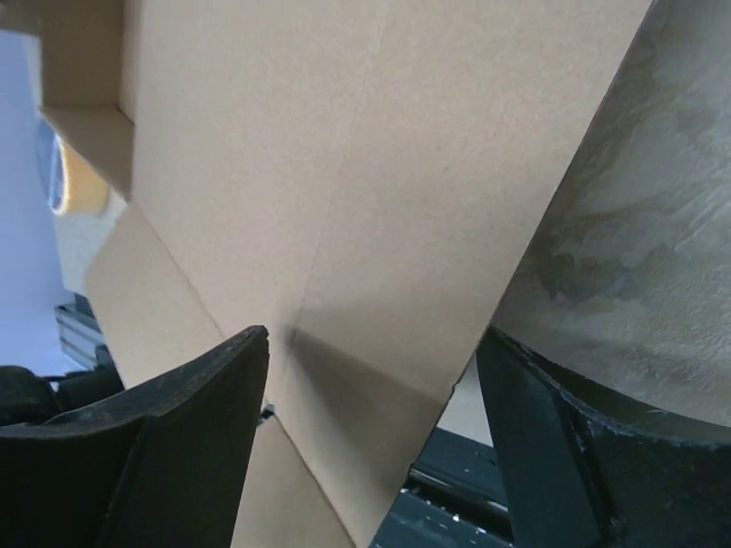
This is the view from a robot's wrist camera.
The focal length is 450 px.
1. The point at (x=517, y=292) further away than the point at (x=3, y=199)?
no
2. Depth reading at the point at (x=521, y=373)?
about 10.5 cm
3. Which is nearest the camera out of the point at (x=221, y=530) and the point at (x=652, y=93)?
the point at (x=221, y=530)
4. Between the point at (x=221, y=530) and the point at (x=521, y=373), what's the distance?
about 8.0 cm
5. What's the 3D distance the point at (x=652, y=93) to the point at (x=346, y=298)?
about 11.4 cm
6. 30 cm — is the point at (x=637, y=272) closer than that to the camera?
yes
7. Not the pixel distance, the real one: how far is the point at (x=517, y=292) from the point at (x=3, y=199)?
about 71.9 cm
